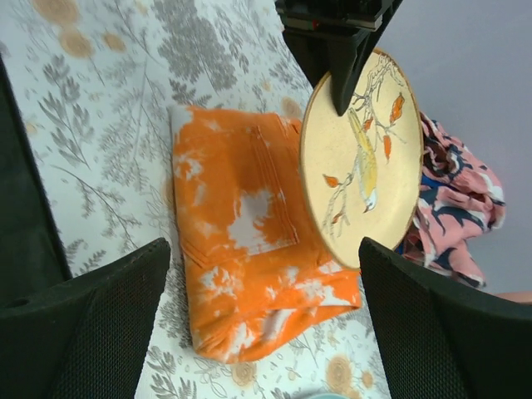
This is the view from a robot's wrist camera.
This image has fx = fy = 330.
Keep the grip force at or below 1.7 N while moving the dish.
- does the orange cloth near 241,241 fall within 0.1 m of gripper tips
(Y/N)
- N
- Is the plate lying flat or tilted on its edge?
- Tilted on its edge
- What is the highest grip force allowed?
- 1.7 N
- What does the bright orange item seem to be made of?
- Fabric
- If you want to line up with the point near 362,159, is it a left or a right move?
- Should be right.
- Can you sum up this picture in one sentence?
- A black gripper holds a decorated cream plate above a floral-patterned surface, with an orange cloth and a dark patterned cloth lying on it.
